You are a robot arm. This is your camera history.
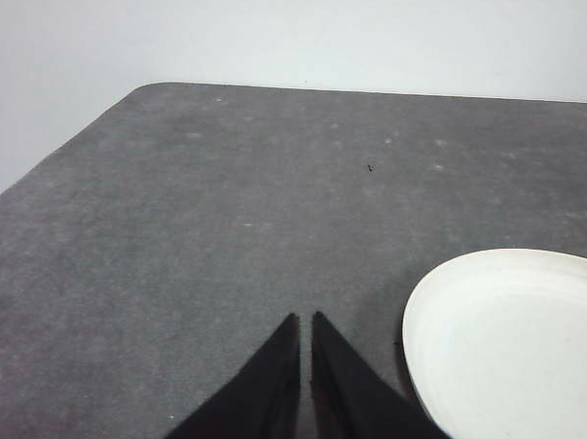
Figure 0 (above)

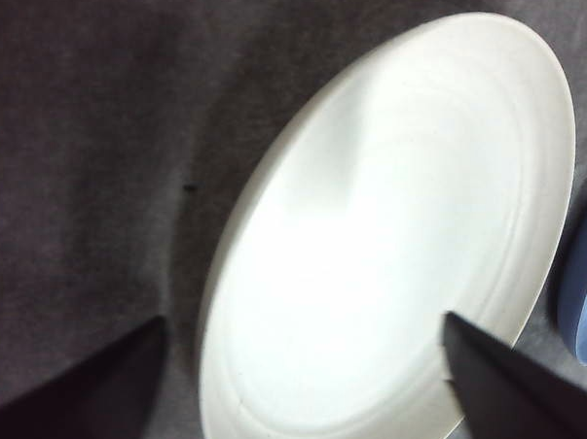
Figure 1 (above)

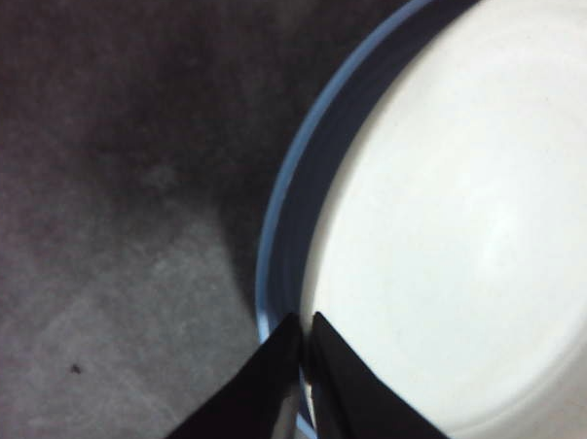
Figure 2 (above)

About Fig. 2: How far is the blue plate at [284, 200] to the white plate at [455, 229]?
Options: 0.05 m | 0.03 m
0.05 m
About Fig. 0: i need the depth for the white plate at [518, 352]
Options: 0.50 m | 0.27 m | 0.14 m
0.27 m
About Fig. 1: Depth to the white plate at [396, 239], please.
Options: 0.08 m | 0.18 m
0.18 m
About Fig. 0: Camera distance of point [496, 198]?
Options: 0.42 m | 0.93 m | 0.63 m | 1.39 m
0.42 m
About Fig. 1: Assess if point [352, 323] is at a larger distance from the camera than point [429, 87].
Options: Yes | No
Yes
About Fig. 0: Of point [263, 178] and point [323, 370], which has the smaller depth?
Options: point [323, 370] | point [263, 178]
point [323, 370]
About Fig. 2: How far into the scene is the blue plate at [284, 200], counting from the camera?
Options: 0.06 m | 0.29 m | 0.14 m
0.14 m
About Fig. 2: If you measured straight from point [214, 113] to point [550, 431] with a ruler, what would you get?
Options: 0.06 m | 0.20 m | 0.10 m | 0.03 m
0.20 m
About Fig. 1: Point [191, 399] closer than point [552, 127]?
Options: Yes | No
Yes
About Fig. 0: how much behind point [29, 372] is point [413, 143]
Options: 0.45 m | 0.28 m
0.28 m
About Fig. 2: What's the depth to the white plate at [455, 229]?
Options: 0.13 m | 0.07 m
0.13 m
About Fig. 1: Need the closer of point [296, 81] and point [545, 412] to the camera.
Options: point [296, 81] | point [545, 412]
point [545, 412]
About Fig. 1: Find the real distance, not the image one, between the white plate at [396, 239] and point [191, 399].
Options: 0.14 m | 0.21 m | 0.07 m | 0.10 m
0.10 m
